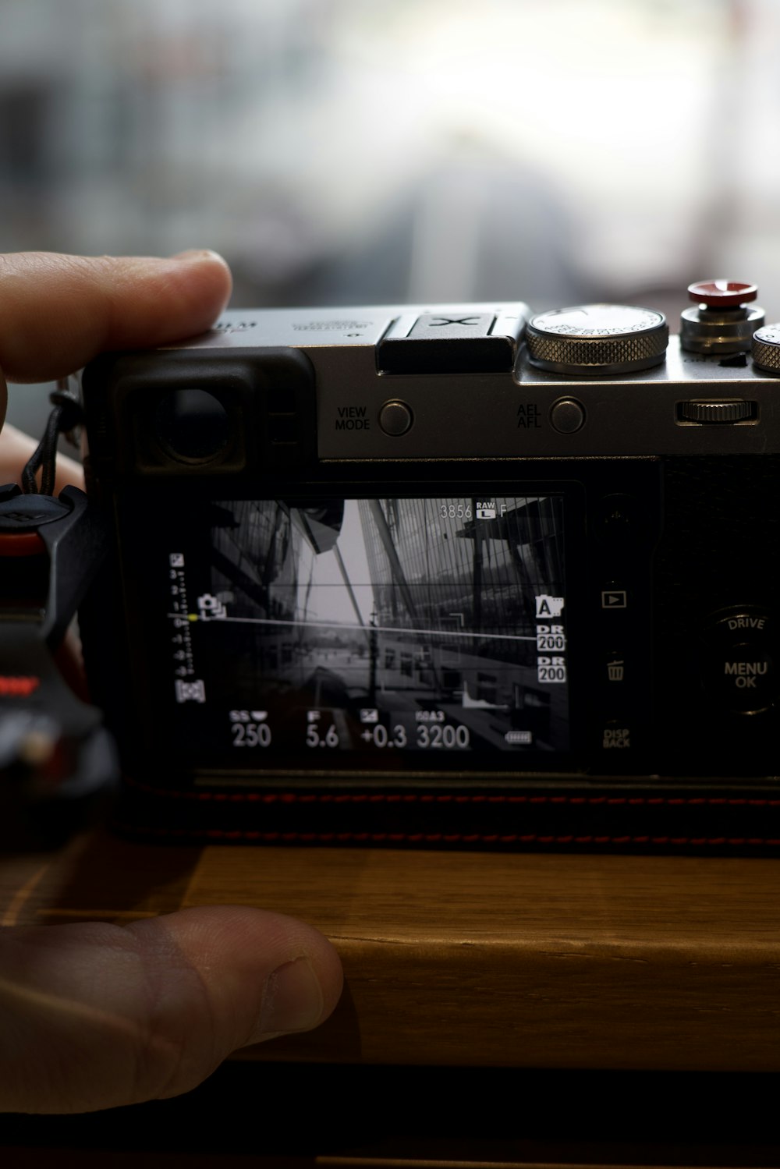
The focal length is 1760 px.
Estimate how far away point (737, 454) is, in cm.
26.8
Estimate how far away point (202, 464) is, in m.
0.28
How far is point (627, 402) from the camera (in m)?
0.27
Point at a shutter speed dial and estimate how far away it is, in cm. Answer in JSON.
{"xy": [597, 339], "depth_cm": 26.9}
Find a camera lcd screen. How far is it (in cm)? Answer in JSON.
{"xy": [369, 630], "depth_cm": 28.1}
